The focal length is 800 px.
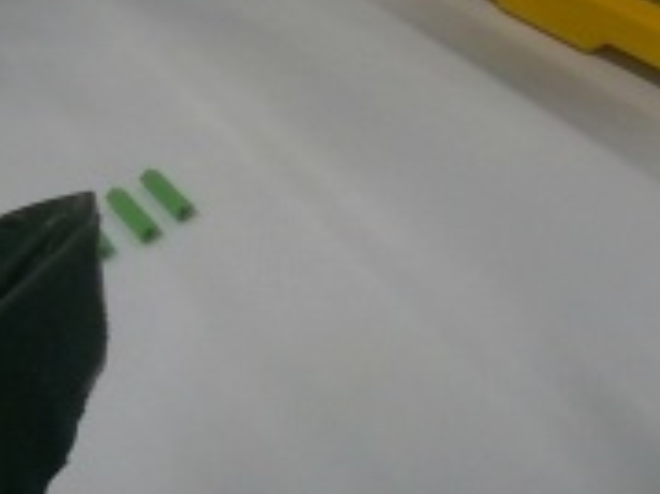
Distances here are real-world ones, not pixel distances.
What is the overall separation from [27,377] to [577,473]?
14.0 cm

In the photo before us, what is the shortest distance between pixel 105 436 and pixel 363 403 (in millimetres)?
62

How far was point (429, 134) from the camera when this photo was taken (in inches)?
11.03

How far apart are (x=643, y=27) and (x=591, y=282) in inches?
4.60

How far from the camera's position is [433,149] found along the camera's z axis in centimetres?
27.3

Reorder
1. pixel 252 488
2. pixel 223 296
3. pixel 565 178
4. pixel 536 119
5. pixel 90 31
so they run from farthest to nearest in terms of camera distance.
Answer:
pixel 90 31, pixel 536 119, pixel 565 178, pixel 223 296, pixel 252 488

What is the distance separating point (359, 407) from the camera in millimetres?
198

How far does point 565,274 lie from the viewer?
0.748 ft

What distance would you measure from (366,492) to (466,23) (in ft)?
0.726

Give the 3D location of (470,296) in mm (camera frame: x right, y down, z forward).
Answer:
(39, 14, 223)

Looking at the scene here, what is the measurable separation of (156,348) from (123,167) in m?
0.083

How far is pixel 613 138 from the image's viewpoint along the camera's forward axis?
27.4 cm

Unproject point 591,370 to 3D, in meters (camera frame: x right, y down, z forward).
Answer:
(0.066, 0.031, 0.203)

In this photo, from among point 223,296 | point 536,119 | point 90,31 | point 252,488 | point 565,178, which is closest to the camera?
point 252,488

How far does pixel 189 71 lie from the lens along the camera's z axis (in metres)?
0.317

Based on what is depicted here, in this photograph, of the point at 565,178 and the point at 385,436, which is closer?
the point at 385,436

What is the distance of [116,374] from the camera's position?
20.9 cm

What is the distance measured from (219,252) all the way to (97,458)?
0.235 feet

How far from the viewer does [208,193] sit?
261 mm

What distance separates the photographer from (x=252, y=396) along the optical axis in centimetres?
20.2

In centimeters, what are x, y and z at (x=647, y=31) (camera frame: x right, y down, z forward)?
(11.6, -7.9, 28.6)

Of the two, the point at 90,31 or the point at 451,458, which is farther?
the point at 90,31

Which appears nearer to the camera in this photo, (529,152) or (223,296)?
(223,296)
